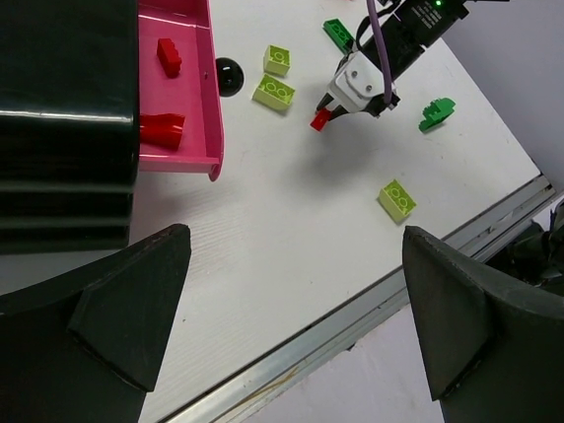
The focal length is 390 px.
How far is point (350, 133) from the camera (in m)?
0.561
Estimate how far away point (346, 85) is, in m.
0.382
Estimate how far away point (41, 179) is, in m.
0.219
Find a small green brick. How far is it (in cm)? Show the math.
Position in the image: (272, 93)
Endpoints: (258, 86), (291, 102)
Apparent size = sqrt((291 - 258)^2 + (102 - 86)^2) = 37 px
Actual size ≈ 4.8 cm
Distance from the camera = focal length * actual size / apparent size = 390 * 4.8 / 37 = 50.6 cm
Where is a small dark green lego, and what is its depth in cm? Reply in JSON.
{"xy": [439, 109], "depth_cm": 63.1}
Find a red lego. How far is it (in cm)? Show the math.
Position in the image: (168, 52)
Endpoints: (161, 39), (177, 76)
Apparent size = sqrt((177 - 161)^2 + (76 - 39)^2) = 40 px
Actual size ≈ 3.1 cm
Distance from the camera = focal length * actual size / apparent size = 390 * 3.1 / 40 = 30.2 cm
